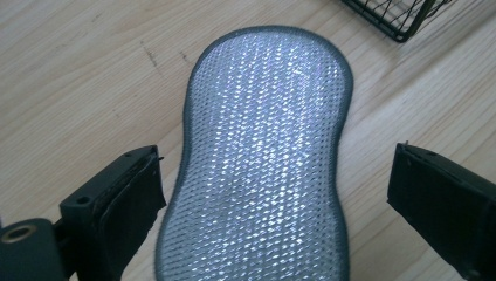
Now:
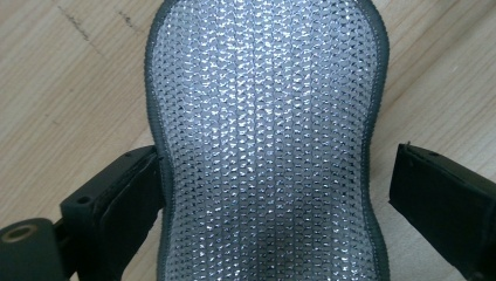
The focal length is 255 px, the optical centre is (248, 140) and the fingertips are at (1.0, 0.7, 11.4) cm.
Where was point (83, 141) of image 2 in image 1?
[132, 129]
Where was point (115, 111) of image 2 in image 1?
[160, 111]
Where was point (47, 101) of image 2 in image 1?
[117, 101]
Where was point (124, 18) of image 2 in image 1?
[182, 55]
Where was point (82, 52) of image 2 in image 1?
[150, 73]
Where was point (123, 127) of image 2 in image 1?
[163, 122]
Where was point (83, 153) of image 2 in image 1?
[130, 138]
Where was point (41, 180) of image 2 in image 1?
[93, 155]
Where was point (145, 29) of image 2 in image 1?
[194, 62]
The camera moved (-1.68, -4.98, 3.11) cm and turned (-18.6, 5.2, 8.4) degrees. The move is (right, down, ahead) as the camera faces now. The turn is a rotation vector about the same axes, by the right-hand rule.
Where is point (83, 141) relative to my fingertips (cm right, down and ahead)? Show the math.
In image 1: (132, 129)
Lens distortion: small
Corrected for the turn = (132, 129) rotated by (18.6, -5.2, -8.4) degrees = (88, 61)
Parallax in y = 61 - 141 = -80 px
Pixels from centre = 61 - 140 = -79 px
Depth = (focal length * move down - pixels from centre * move ahead) / parallax = (255 * (-4.98) - (-79) * 3.11) / (-80) = (-1269.9 - (-245.69)) / (-80) = -1024.21 / (-80) = 12.8 cm
Right of the camera = (x - centre x) * depth / focal length = (83 - 248) * 12.8 / 255 = -8.3 cm
Down from the camera = (y - centre y) * depth / focal length = (141 - 140) * 12.8 / 255 = 0.1 cm
From the fingertips = (right, down, depth) - fingertips = (-8.3, 0.1, 12.8) - (1.0, 0.7, 11.4) = (-9.3, -0.6, 1.4) cm
Between the fingers? no
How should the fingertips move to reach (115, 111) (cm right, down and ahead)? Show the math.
In image 1: (160, 111)
Lens distortion: small
Corrected for the turn = (160, 111) rotated by (18.6, -5.2, -8.4) degrees = (113, 35)
Parallax in y = 35 - 111 = -76 px
Pixels from centre = 35 - 140 = -105 px
Depth = (focal length * move down - pixels from centre * move ahead) / parallax = (255 * (-4.98) - (-105) * 3.11) / (-76) = (-1269.9 - (-326.55)) / (-76) = -943.35 / (-76) = 12.4 cm
Right of the camera = (x - centre x) * depth / focal length = (115 - 248) * 12.4 / 255 = -6.5 cm
Down from the camera = (y - centre y) * depth / focal length = (111 - 140) * 12.4 / 255 = -1.4 cm
From the fingertips = (right, down, depth) - fingertips = (-6.5, -1.4, 12.4) - (1.0, 0.7, 11.4) = (-7.5, -2.1, 1.0) cm
Between the fingers? no
